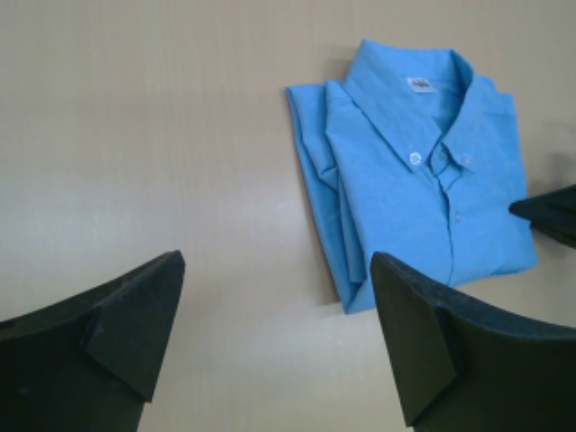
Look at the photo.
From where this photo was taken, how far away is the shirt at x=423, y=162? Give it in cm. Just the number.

31.8

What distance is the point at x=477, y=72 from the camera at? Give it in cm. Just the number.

41.5

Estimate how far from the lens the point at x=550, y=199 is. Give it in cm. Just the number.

37.6

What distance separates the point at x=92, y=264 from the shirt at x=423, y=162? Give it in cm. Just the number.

28.1

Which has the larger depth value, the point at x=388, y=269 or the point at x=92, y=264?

point at x=92, y=264

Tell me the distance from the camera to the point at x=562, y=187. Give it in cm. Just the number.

44.7

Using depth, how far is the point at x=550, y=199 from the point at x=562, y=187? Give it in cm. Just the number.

10.0

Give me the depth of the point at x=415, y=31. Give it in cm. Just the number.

38.5

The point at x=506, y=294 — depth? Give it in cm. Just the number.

38.7

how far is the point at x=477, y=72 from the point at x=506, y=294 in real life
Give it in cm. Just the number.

26.2

